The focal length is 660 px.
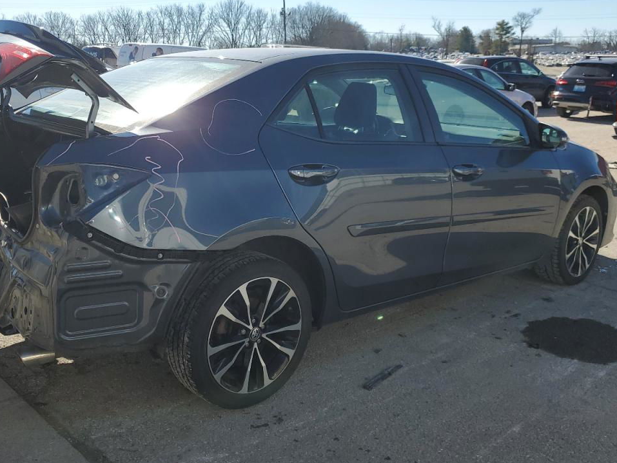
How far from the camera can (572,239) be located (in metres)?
5.01

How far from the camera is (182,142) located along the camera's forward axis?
2.87 m

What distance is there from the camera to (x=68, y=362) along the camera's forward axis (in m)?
3.62

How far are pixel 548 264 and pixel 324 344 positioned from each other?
6.52 feet

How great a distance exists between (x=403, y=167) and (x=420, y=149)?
20cm

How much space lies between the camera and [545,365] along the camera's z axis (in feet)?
12.6

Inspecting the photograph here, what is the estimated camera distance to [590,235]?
520 centimetres

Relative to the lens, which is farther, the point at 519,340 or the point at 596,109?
the point at 596,109

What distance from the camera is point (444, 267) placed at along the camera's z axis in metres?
4.03

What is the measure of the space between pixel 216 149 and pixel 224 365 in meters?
1.00

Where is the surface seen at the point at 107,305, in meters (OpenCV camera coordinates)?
(-0.84, 0.31, 2.73)

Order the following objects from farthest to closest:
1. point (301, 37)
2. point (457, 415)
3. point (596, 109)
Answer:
point (301, 37) → point (596, 109) → point (457, 415)

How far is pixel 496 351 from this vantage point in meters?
4.00

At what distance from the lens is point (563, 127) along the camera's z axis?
16153mm

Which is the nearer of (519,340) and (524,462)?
(524,462)

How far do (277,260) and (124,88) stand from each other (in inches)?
50.5

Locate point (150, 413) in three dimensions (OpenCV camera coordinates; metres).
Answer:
(-0.76, 0.87, 3.15)

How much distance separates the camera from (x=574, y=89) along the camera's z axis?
18.0 metres

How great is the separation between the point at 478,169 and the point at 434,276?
71cm

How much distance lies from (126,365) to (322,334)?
1228 millimetres

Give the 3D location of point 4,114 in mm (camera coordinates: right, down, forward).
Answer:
(-1714, -658, 3593)

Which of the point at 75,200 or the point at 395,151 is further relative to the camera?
the point at 395,151

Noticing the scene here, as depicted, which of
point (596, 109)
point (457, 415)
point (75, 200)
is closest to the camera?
point (75, 200)
